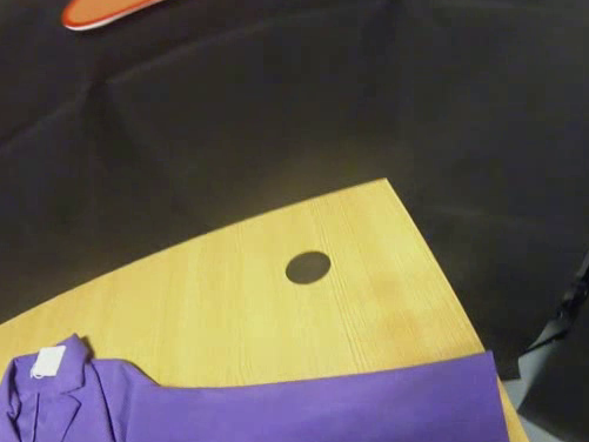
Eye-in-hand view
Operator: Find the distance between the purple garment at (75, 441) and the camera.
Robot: About 31.1 cm.
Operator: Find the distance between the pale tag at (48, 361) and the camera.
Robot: About 43.6 cm.
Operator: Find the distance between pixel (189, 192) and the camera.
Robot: About 49.2 cm.
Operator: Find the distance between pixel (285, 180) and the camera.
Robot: About 51.3 cm.
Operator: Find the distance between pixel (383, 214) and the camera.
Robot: About 49.3 cm.
